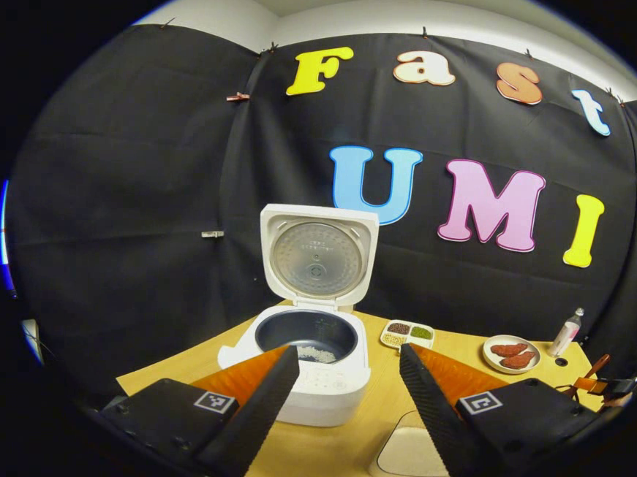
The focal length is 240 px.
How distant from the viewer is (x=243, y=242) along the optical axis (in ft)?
3.28

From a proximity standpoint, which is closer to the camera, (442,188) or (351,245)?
(351,245)

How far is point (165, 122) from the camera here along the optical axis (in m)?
0.66

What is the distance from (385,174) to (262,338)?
2.130 ft

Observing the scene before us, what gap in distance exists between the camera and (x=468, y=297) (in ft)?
2.13

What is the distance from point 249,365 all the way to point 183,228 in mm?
920

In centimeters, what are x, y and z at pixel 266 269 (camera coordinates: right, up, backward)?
(-11.6, -7.7, -50.7)

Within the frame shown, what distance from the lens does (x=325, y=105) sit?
767 millimetres

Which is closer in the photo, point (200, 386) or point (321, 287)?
point (200, 386)

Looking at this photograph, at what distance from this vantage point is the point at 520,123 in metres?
0.47

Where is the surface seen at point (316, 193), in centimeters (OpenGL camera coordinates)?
(-1.0, 18.5, -84.2)

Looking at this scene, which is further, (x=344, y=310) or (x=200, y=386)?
(x=344, y=310)

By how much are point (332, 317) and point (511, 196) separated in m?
0.68

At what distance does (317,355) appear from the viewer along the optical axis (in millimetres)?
481

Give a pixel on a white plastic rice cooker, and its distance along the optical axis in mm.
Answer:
[316,380], 267 mm

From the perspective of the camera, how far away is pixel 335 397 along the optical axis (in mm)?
243

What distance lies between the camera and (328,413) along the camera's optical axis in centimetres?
26.0

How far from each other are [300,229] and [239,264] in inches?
26.39
